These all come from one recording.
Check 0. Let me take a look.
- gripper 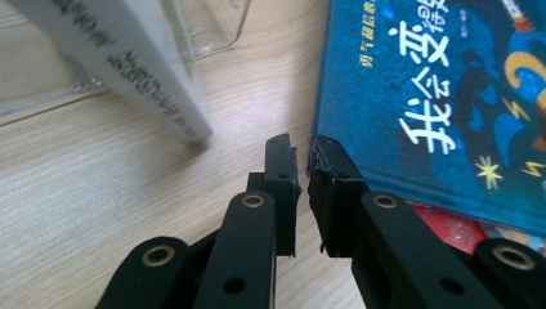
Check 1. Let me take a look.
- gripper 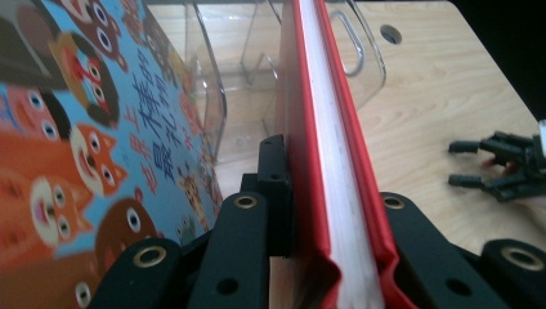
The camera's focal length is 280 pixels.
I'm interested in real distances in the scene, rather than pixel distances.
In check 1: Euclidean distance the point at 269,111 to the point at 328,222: 33.7 cm
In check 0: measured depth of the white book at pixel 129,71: 6.5 cm
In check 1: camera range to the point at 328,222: 6.2 cm
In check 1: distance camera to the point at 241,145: 35.7 cm
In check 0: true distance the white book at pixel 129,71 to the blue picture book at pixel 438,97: 16.6 cm
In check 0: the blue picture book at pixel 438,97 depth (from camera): 16.5 cm
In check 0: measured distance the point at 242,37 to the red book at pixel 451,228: 15.7 cm
